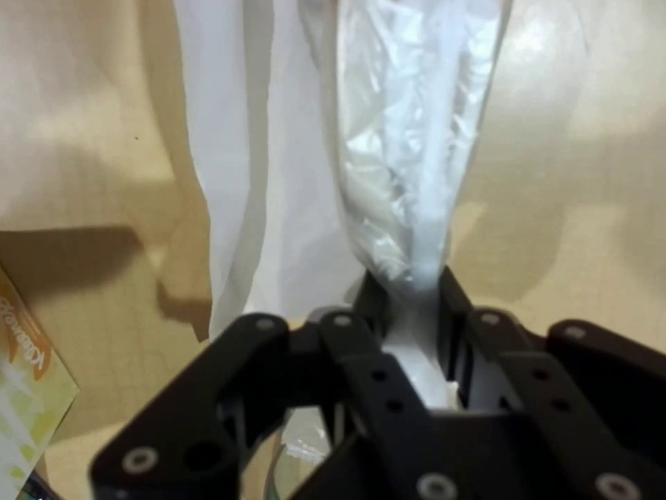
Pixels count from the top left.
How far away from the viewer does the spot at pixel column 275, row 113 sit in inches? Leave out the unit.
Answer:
9.7
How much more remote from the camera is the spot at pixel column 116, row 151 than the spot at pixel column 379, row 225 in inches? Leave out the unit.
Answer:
4.5
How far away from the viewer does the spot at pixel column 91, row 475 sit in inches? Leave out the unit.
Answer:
3.0
